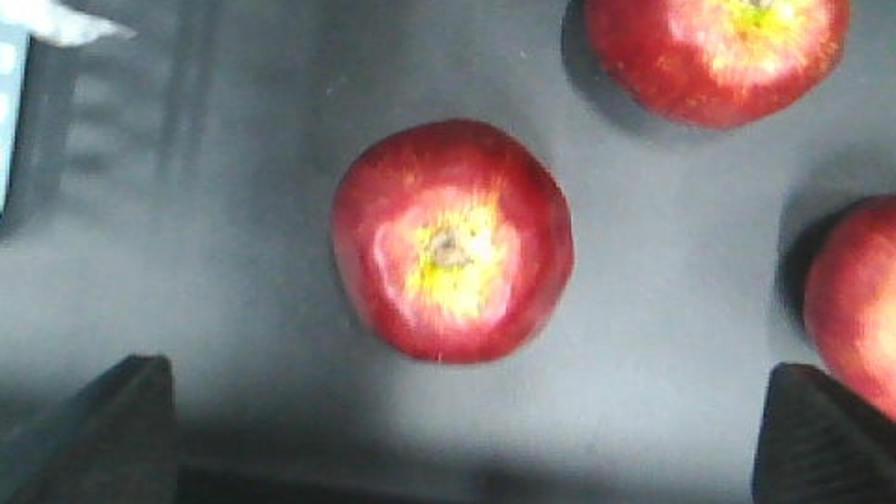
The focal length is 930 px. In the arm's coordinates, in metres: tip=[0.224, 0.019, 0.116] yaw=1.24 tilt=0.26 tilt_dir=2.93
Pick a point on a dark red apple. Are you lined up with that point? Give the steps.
Dark red apple: pixel (719, 0)
Going straight down, the gripper lands at: (490, 253)
Gap right in the picture ≈ 0.060 m
Gap up in the picture ≈ 0.070 m
Picture right, in the arm's axes = (cos(yaw), sin(yaw)) = (cos(1.24), sin(1.24)) = (0.325, 0.946)
Picture up, in the arm's axes = (-sin(yaw), cos(yaw)) = (-0.946, 0.325)
Move = gap right × picture right + gap up × picture up = 0.060 × (0.325, 0.946) + 0.070 × (-0.946, 0.325) = (-0.047, 0.080) m
New position = tip + move = (0.224, 0.019) + (-0.047, 0.080) = (0.177, 0.099) m
Length of the move = √((-0.047)² + 0.080²) = 0.093 m
Lined up (within 0.02 m)? 0.093 ≥ 0.02, so no
